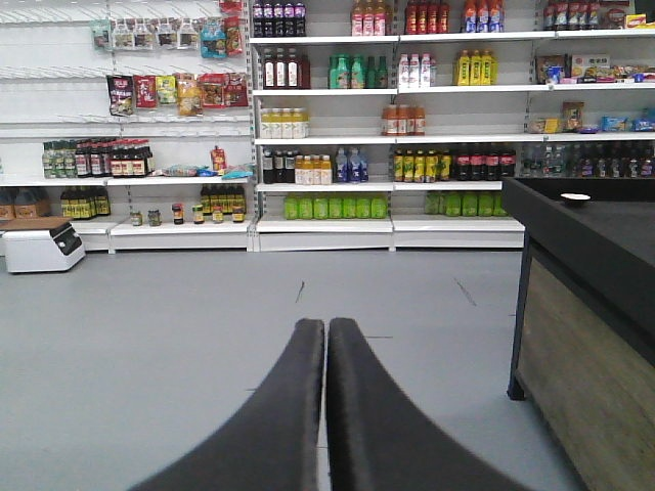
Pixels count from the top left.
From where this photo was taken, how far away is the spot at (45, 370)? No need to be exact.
1.9 m
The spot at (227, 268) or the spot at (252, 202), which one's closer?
The spot at (227, 268)
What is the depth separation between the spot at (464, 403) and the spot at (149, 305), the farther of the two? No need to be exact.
0.8 m
